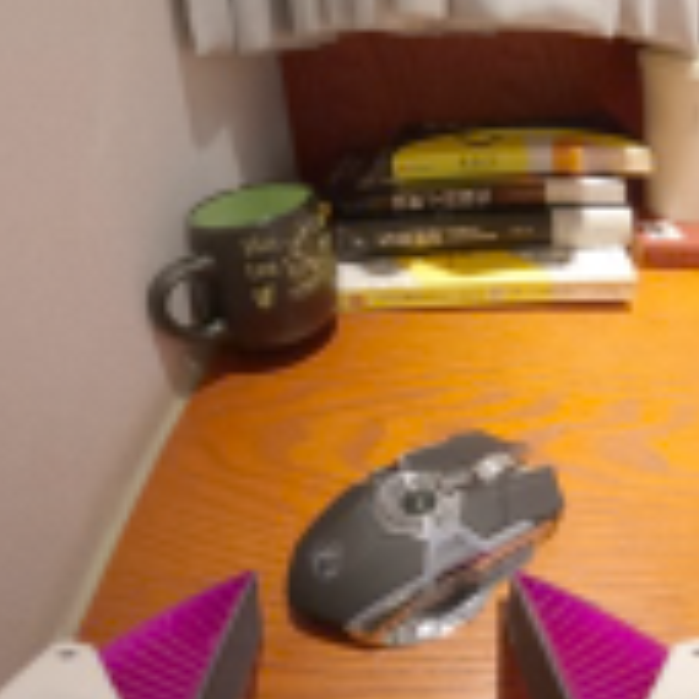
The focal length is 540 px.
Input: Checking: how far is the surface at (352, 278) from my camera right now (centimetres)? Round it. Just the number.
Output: 39
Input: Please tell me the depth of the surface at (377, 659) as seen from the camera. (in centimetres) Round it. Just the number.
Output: 18
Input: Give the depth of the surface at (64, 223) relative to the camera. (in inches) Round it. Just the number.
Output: 9
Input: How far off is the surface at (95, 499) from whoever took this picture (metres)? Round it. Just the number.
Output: 0.24
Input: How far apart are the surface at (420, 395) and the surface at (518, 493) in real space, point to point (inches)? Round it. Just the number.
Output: 4
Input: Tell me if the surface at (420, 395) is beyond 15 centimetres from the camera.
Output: Yes.
